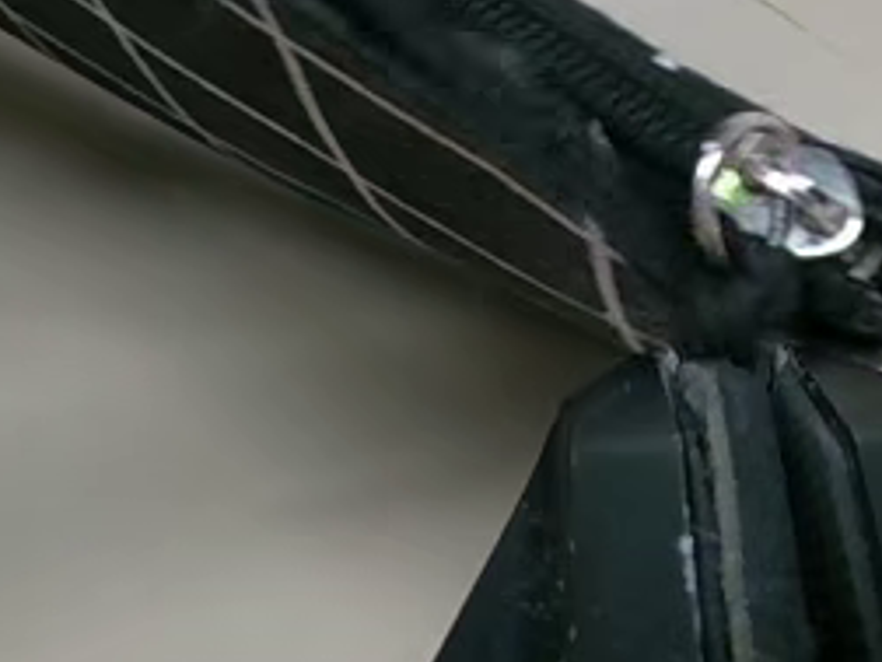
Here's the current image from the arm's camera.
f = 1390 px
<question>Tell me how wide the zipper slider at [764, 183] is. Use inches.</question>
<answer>Probably around 0.5 in.</answer>
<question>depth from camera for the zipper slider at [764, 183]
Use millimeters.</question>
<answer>It's 106 mm away.</answer>
